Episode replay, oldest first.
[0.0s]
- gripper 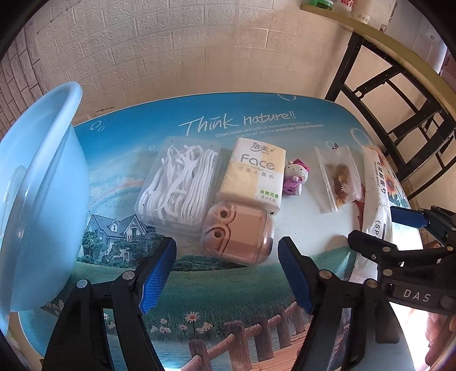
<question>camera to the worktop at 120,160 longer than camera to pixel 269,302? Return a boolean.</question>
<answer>true</answer>
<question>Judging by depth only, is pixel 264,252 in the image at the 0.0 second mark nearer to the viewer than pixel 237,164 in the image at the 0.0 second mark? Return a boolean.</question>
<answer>true</answer>
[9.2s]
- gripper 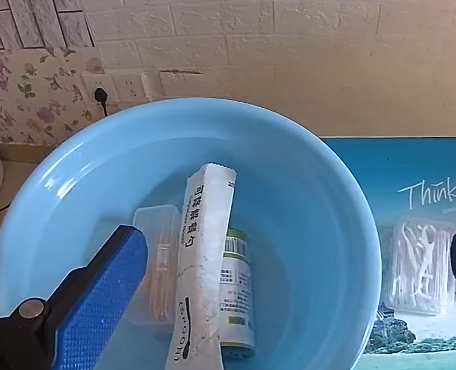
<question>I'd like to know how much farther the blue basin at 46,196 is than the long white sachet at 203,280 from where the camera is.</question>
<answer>4.2 cm</answer>
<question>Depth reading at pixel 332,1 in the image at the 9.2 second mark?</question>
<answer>57.6 cm</answer>
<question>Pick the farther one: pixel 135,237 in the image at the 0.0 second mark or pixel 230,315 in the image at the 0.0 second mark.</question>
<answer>pixel 135,237 in the image at the 0.0 second mark</answer>
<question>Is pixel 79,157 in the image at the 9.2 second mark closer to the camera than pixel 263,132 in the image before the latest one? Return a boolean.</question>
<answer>false</answer>
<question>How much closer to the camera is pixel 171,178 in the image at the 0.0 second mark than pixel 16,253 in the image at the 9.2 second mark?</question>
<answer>10.2 cm</answer>
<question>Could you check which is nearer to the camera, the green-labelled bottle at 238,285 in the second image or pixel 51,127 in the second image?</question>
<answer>the green-labelled bottle at 238,285 in the second image</answer>
